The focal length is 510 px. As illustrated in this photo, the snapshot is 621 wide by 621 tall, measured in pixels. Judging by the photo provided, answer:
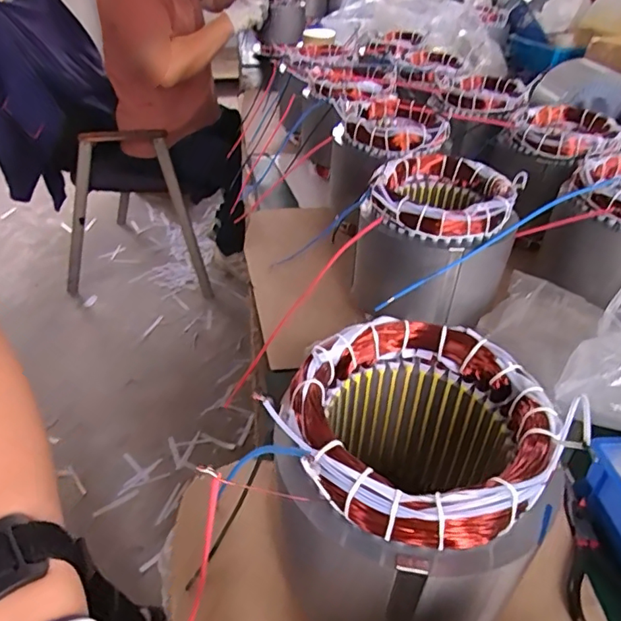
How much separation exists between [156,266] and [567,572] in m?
2.001

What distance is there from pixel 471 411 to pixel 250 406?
3.929ft

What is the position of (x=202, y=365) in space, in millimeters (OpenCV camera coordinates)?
(-370, 188, 1753)

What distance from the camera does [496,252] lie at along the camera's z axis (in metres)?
0.563

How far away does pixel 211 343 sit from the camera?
5.878 feet

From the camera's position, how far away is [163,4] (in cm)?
142.5

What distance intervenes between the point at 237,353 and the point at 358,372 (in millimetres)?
1450

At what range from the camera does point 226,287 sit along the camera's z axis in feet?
6.726

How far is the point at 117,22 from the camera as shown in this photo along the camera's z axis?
150.2cm

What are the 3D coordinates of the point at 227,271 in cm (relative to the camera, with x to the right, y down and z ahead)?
(-34.8, -16.4, 214.6)

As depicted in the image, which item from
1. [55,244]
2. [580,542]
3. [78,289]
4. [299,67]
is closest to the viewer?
[580,542]

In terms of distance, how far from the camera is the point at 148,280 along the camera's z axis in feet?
6.730

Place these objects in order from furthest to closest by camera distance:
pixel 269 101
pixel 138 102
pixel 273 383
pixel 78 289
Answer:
pixel 78 289
pixel 138 102
pixel 269 101
pixel 273 383

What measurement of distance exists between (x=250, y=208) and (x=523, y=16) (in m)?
1.203

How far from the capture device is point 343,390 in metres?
0.320

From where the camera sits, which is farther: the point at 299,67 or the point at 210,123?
the point at 210,123

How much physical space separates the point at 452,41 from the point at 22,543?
158.9 cm

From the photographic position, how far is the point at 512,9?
1.456m

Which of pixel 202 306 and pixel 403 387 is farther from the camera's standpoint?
pixel 202 306

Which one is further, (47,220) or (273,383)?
(47,220)

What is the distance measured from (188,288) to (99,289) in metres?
0.333

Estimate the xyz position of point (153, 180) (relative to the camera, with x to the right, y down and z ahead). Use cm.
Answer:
(-53.0, -44.1, 174.1)

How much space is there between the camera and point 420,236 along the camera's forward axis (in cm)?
48.1
